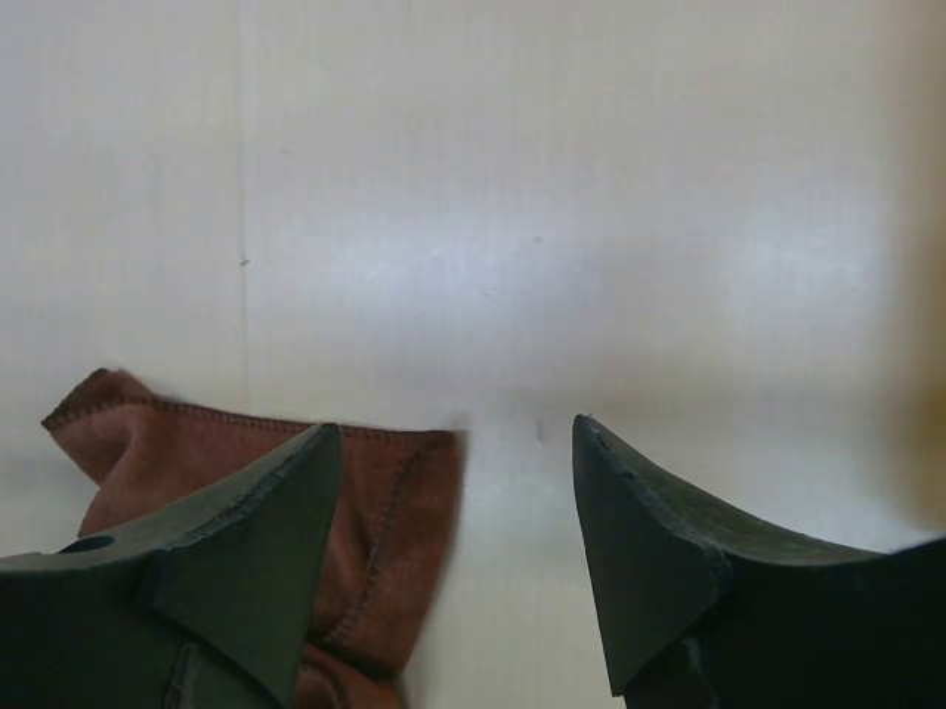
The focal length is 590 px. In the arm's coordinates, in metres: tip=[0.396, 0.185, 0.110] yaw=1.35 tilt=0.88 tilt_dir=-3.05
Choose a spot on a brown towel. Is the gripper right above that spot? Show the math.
Brown towel: at (152, 449)
Spot straight below the gripper: (537, 399)
Error right in the image: about -0.182 m
Error up in the image: about -0.026 m
Image right, in the arm's axes = (cos(yaw), sin(yaw)) = (cos(1.35), sin(1.35)) = (0.219, 0.976)
Image up, in the arm's axes = (-sin(yaw), cos(yaw)) = (-0.976, 0.219)
Move = error right * image right + error up * image up = -0.182 * (0.219, 0.976) + (-0.026) * (-0.976, 0.219) = (-0.014, -0.183) m
Target = tip + move = (0.396, 0.185) + (-0.014, -0.183) = (0.382, 0.002) m
Length of the move = sqrt((-0.014)^2 + (-0.183)^2) = 0.184 m
Lined up (within 0.02 m)? 0.184 >= 0.02, so no
